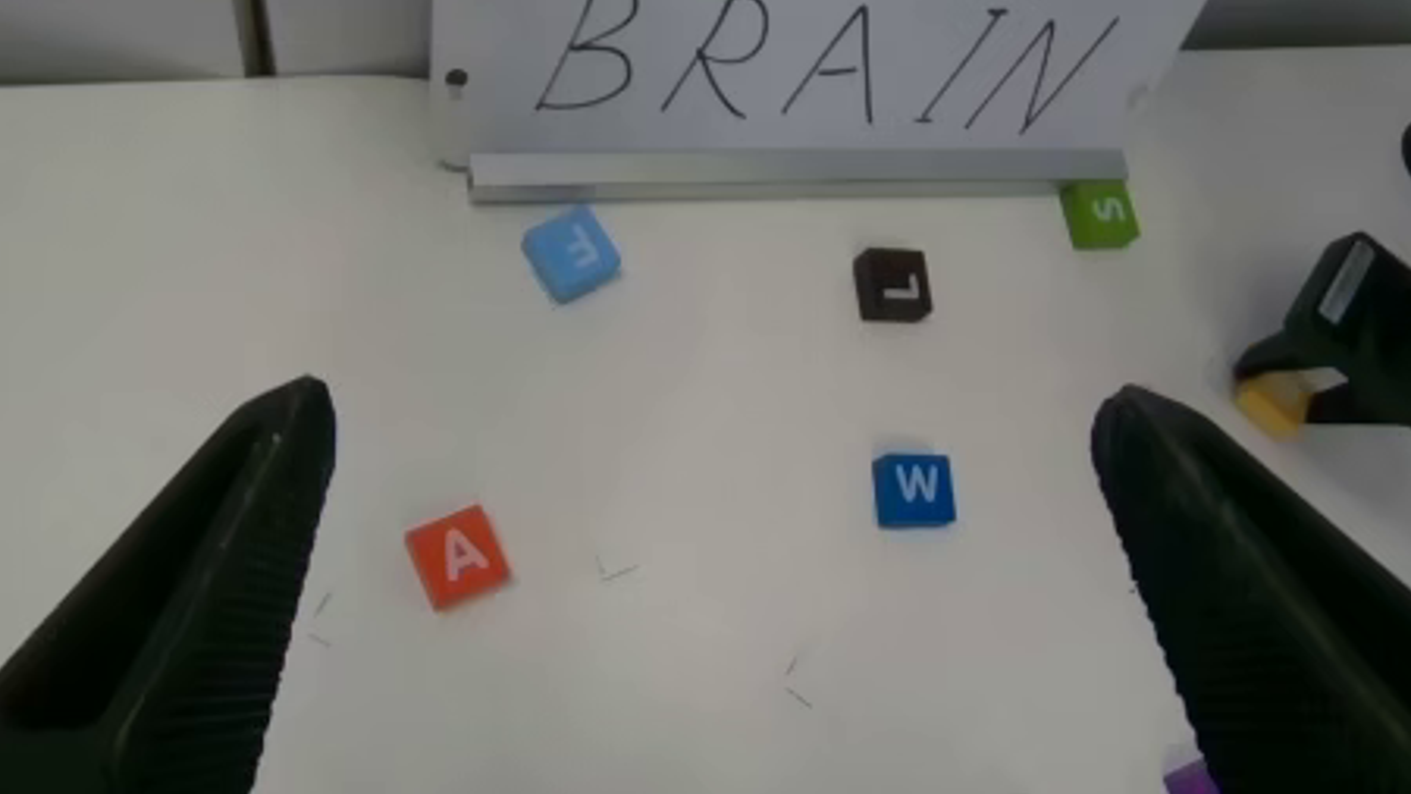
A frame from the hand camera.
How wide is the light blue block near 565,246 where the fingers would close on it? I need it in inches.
About 1.3 inches.
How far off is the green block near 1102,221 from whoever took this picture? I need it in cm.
About 49.4 centimetres.
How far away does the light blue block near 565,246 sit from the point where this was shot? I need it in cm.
About 41.6 centimetres.
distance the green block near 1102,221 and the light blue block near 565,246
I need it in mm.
About 271 millimetres.
